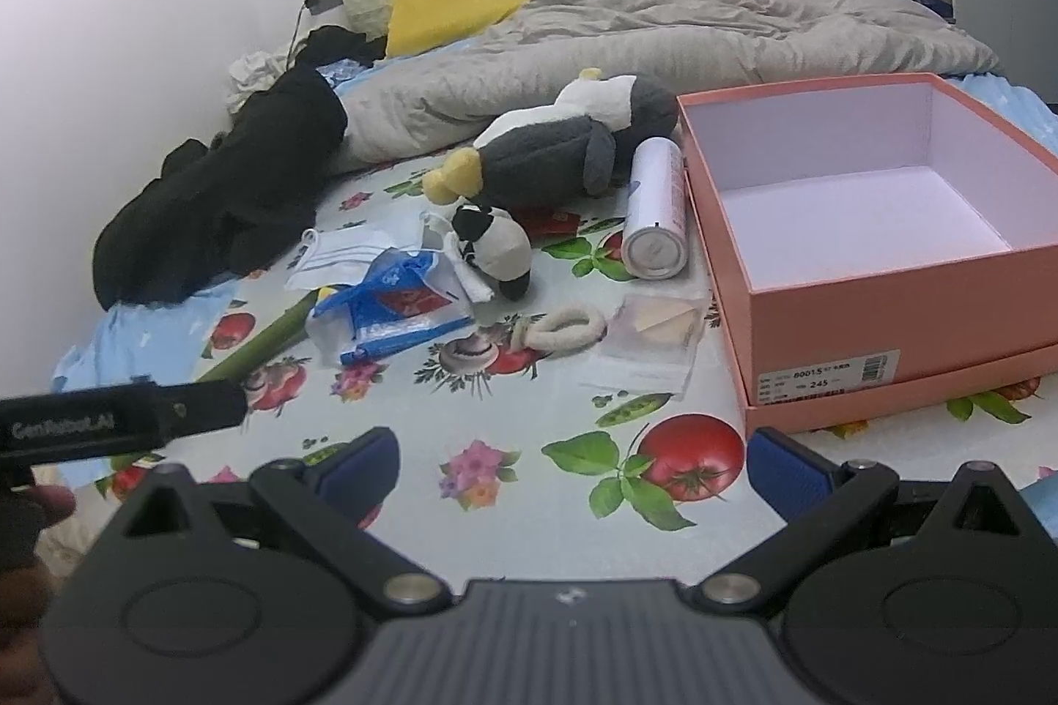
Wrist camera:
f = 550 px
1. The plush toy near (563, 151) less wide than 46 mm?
no
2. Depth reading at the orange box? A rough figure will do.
about 443 mm
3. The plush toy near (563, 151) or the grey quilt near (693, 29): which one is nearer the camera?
the plush toy
